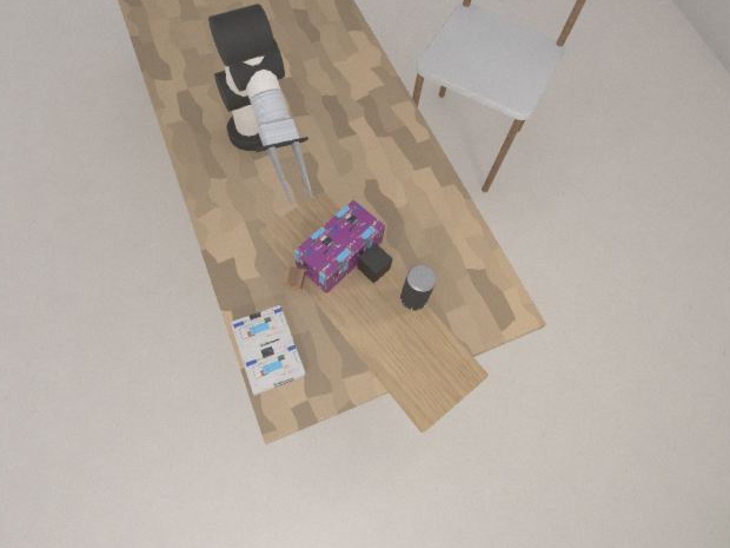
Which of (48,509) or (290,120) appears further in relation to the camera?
(48,509)

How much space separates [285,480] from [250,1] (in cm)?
152.4

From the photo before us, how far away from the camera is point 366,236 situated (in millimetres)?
1182

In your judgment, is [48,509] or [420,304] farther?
[48,509]

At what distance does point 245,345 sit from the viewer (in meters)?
1.115

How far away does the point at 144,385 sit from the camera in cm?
167.6

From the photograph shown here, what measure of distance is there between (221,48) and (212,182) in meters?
0.412

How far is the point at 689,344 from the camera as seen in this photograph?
187.1 centimetres

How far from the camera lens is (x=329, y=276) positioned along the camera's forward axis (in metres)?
1.131

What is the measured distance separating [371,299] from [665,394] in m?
1.262

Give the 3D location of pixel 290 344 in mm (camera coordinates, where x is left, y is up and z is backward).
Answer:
(167, -158, -1123)

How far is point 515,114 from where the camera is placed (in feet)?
5.567

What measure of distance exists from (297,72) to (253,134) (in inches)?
11.47

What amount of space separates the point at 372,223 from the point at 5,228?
5.022 ft

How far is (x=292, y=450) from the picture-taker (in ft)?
5.316

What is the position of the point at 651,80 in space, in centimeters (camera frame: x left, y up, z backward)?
(-140.1, 94.4, -245.4)

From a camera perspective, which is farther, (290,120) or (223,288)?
(223,288)

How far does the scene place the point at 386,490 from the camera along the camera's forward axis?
1.588m

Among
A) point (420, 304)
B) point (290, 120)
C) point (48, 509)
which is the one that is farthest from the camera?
point (48, 509)

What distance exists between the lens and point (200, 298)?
1.820 meters

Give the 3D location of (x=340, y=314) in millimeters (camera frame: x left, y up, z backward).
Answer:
(57, -94, -1181)

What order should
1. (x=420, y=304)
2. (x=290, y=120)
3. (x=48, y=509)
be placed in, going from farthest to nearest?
(x=48, y=509), (x=420, y=304), (x=290, y=120)

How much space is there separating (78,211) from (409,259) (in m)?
1.408
